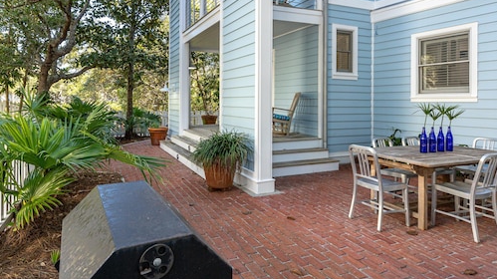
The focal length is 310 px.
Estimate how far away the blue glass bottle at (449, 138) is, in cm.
420.7
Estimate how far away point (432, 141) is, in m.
4.109
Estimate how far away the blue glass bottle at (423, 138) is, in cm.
407.0
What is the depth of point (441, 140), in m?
4.164
